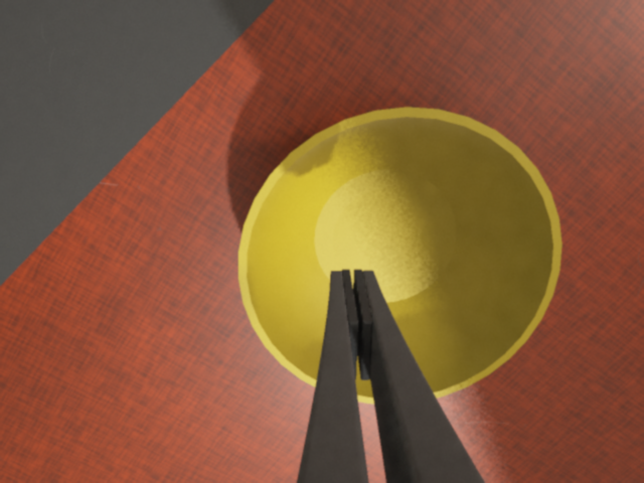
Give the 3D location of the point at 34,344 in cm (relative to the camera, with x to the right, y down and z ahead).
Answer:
(-13.7, 4.9, 22.1)

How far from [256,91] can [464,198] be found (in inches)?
3.72

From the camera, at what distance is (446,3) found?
0.173 metres

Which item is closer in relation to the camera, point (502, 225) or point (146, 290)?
point (502, 225)

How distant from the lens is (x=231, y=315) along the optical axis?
21.7cm

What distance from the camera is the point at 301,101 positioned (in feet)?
0.604

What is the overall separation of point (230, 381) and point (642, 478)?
23.4 cm

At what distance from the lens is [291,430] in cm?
24.2

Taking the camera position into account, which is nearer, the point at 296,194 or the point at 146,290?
the point at 296,194

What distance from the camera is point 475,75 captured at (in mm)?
182

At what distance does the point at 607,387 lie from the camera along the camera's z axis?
23.6cm

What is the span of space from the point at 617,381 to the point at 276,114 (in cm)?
21.3

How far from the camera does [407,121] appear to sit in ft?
0.511

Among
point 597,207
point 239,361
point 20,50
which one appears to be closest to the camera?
point 20,50

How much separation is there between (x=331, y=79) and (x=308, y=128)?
21mm

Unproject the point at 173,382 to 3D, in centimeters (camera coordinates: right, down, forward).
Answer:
(-7.4, 7.0, 23.0)

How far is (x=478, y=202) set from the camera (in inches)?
7.36
